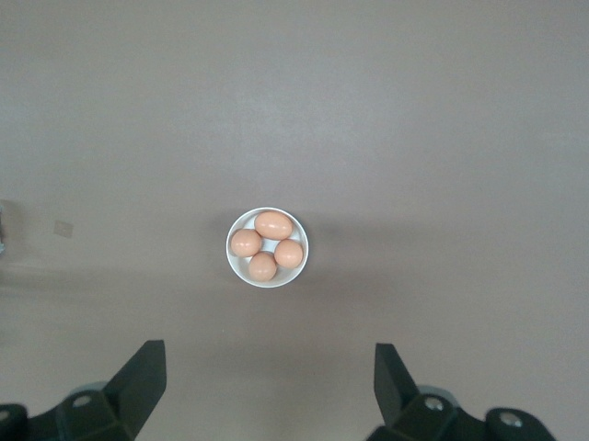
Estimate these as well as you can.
<question>How far must I push the gripper forward so the fingertips line up with the round white bowl at (268, 246)?
(a) 26.0 inches (b) 15.4 inches</question>
<answer>b</answer>
<question>so is the round white bowl at (268, 246) left of the tool tip or what
(a) No (b) Yes</question>
<answer>b</answer>
